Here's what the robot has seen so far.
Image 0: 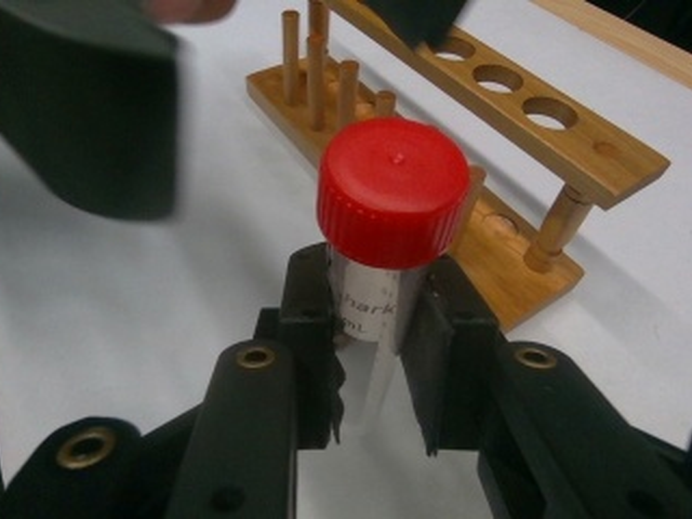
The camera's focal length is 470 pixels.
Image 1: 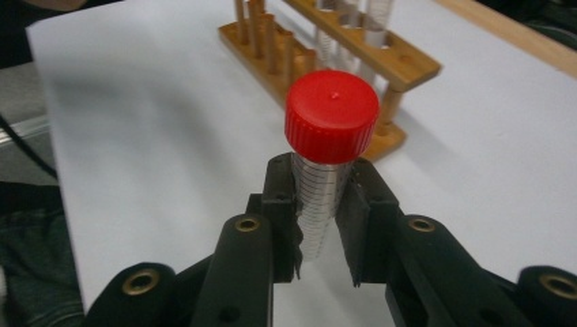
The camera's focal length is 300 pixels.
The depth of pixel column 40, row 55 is 13.2 inches.
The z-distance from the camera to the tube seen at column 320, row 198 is 3.3 inches.
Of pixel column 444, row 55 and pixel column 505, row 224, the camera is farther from pixel column 444, row 55.
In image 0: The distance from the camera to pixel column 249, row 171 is 11.5 inches.
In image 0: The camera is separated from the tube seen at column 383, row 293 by 3.0 inches.
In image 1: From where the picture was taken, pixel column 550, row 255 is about 8.3 inches away.
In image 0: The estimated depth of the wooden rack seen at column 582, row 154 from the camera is 7.2 inches.
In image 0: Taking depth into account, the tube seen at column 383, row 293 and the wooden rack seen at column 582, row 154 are 5.7 inches apart.
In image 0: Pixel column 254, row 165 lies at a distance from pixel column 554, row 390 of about 10.2 inches.
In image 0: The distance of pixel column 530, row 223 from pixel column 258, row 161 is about 6.7 inches.
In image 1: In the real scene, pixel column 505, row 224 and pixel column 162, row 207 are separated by 10.3 inches, point to point.
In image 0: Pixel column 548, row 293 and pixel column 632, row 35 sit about 15.1 inches from each other.
